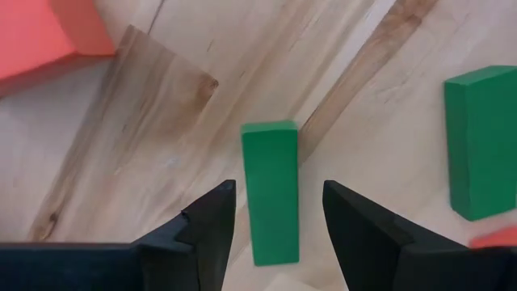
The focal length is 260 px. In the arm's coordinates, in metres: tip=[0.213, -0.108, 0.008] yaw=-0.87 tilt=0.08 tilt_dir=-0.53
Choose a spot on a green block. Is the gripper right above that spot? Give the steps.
Green block: at (271, 190)
Where the gripper would land: (280, 181)
Offset right in the picture ≈ -0.005 m
Offset up in the picture ≈ -0.004 m
Picture right, in the arm's axes = (cos(yaw), sin(yaw)) = (cos(-0.87), sin(-0.87)) = (0.645, -0.764)
Picture up, in the arm's axes = (-sin(yaw), cos(yaw)) = (0.764, 0.645)
Move = offset right × picture right + offset up × picture up = -0.005 × (0.645, -0.764) + (-0.004) × (0.764, 0.645) = (-0.006, 0.001) m
Target = tip + move = (0.213, -0.108) + (-0.006, 0.001) = (0.207, -0.107) m
Length of the move = √((-0.006)² + 0.001²) = 0.006 m
Lined up (within 0.02 m)? 0.006 < 0.02, so yes
